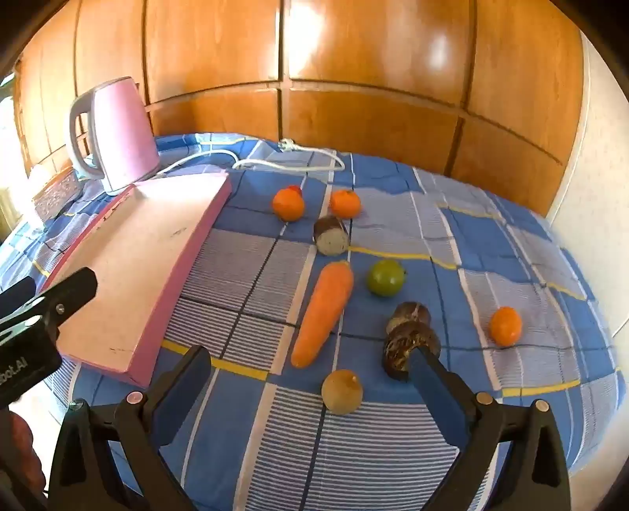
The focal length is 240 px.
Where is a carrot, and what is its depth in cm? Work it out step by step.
Position in the image: (333, 288)
Edges: (306, 308), (336, 320)
Size in the image = √((336 − 306)² + (320 − 308)²) = 32 px
Physical size ≈ 2.3 cm
Depth = focal length × physical size ÷ size in the image = 240 × 2.3 ÷ 32 = 17.2 cm
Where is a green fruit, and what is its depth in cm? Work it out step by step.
Position in the image: (387, 275)
Edges: (379, 295), (393, 259)
Size in the image = √((393 − 379)² + (295 − 259)²) = 39 px
Physical size ≈ 3.3 cm
Depth = focal length × physical size ÷ size in the image = 240 × 3.3 ÷ 39 = 20.3 cm
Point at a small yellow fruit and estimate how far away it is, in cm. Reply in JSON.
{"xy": [341, 391], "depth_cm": 12.6}
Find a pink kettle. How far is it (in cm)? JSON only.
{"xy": [123, 146], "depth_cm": 29.8}
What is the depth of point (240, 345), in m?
0.163
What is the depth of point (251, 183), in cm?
33.2
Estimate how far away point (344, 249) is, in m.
0.237
